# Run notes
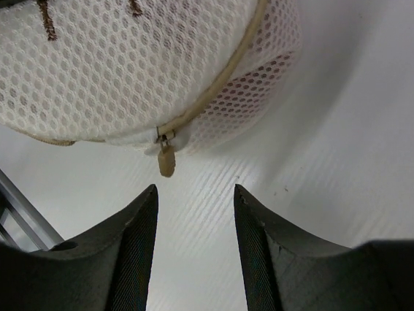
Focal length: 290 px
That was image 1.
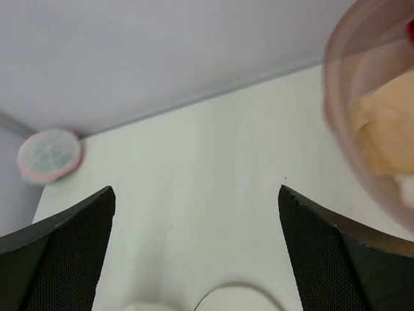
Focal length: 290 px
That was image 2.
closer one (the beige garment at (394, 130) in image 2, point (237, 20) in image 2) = the beige garment at (394, 130) in image 2
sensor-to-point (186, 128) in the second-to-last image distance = 11.8 cm
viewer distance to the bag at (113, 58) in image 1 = 10.8 cm
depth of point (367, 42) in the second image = 44.8 cm
